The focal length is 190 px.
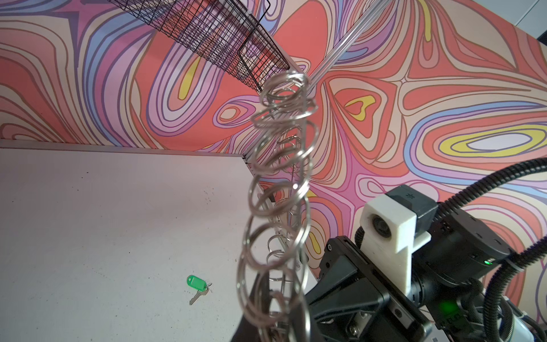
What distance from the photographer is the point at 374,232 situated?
160 mm

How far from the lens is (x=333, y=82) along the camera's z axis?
80.5 centimetres

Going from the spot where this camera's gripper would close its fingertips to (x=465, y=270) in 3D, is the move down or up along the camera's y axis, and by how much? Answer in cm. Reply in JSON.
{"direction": "down", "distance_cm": 4.4}

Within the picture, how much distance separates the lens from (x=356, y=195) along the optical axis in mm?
755

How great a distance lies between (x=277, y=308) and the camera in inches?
3.27

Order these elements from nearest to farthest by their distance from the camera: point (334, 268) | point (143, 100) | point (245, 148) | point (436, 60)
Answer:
point (334, 268)
point (143, 100)
point (436, 60)
point (245, 148)

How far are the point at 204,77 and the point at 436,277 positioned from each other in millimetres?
629

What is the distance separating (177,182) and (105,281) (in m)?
0.289

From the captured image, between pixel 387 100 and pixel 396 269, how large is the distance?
0.691m

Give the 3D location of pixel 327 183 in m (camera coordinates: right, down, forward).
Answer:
(0.225, 0.061, 0.816)

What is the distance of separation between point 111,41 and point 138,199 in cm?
32.4

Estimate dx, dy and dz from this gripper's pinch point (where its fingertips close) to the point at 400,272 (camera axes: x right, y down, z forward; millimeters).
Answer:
(108, 34, 70)

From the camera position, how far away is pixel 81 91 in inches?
16.02

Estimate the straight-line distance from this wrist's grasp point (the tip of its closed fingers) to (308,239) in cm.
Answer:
82.0

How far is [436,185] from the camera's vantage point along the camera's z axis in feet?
2.055

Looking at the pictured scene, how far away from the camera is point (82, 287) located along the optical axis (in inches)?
12.77

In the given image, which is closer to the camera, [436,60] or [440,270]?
[440,270]

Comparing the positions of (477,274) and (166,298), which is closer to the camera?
(477,274)

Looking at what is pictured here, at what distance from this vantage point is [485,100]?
566mm

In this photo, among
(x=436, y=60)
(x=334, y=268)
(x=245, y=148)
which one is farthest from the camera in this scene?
(x=245, y=148)

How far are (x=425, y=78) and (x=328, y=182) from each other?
1.542ft

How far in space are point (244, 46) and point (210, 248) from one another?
53.2 cm

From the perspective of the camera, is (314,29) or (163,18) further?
(314,29)

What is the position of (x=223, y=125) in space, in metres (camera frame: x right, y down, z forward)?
(-0.203, -0.159, 0.754)

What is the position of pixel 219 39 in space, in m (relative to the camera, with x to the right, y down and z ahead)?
(-0.139, -0.301, 0.478)

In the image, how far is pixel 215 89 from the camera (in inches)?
24.05

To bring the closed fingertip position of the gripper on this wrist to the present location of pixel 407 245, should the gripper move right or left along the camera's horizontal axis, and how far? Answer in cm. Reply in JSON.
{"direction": "right", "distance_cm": 10.3}
